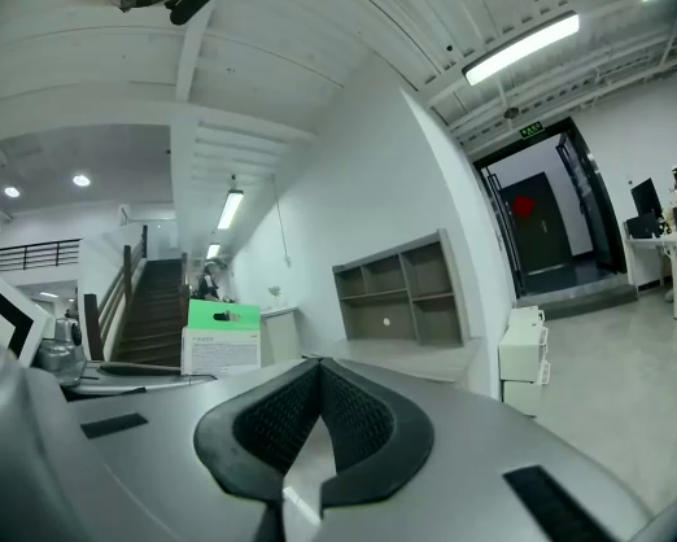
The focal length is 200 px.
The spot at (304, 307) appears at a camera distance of 2.14 m.
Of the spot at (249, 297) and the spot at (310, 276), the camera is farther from the spot at (249, 297).
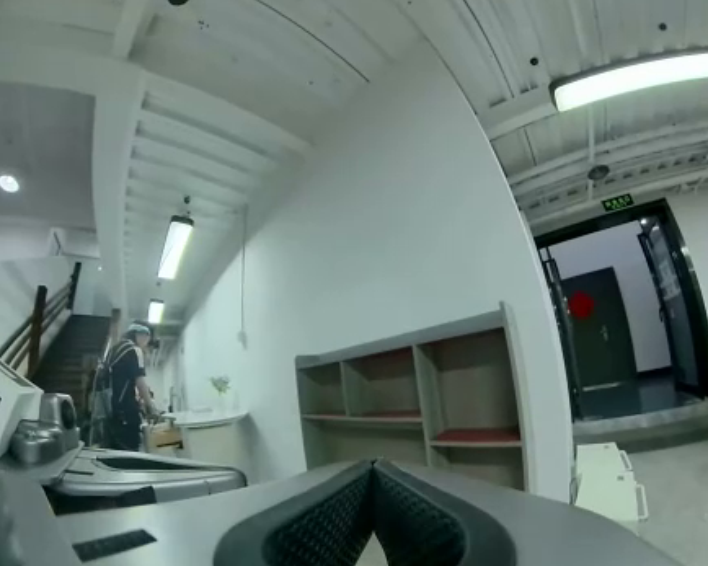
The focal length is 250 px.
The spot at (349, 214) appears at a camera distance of 1.15 m.
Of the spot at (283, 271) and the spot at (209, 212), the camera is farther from the spot at (209, 212).
